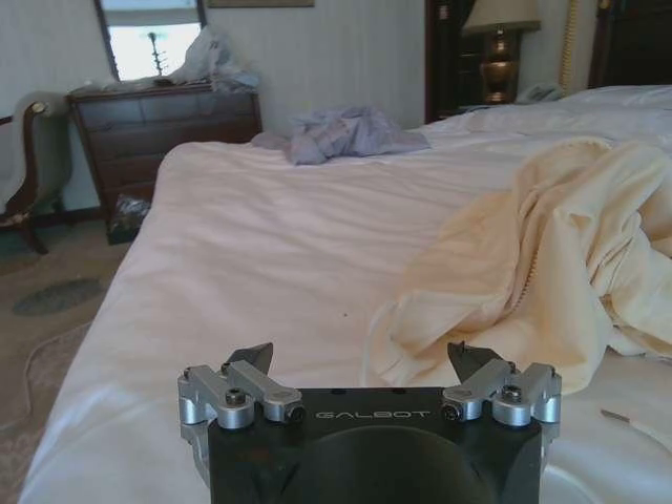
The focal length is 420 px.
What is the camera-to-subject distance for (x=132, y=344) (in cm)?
29.3

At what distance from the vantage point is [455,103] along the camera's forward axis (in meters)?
3.590

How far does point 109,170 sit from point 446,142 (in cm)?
235.4

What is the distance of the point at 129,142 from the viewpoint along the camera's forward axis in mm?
2682

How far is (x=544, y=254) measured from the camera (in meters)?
0.250

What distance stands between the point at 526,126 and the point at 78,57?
117.62 inches

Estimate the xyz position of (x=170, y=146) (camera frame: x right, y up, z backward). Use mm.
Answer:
(-1125, 745, -2770)

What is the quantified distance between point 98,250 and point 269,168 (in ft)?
6.363

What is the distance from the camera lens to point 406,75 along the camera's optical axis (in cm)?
364.0

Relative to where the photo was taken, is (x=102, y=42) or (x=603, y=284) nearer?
(x=603, y=284)

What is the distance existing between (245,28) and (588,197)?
344.1 centimetres

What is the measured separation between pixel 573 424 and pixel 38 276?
2600mm

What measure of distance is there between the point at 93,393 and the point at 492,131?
1.387 meters

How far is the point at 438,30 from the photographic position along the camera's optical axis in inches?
135.90

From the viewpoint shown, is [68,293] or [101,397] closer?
[101,397]

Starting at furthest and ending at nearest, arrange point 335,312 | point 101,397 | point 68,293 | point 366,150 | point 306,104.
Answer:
point 306,104, point 68,293, point 366,150, point 335,312, point 101,397

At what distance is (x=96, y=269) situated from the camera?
2.199 m

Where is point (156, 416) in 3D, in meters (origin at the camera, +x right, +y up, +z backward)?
(-0.099, -0.087, -0.225)

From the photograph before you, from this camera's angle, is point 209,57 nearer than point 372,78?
Yes

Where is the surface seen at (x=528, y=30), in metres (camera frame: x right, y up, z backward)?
(1.129, 1.345, -2.442)

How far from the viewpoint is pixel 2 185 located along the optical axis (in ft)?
7.711

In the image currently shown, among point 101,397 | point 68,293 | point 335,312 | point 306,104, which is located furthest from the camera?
point 306,104

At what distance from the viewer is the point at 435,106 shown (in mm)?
3652
